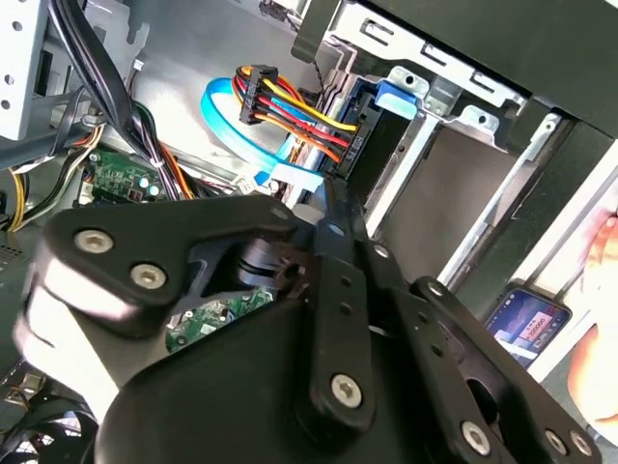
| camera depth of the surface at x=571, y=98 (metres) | 0.143 |
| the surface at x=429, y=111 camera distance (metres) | 0.160 |
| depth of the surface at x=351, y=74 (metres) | 0.182 |
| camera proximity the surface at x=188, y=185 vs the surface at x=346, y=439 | surface at x=346, y=439 |
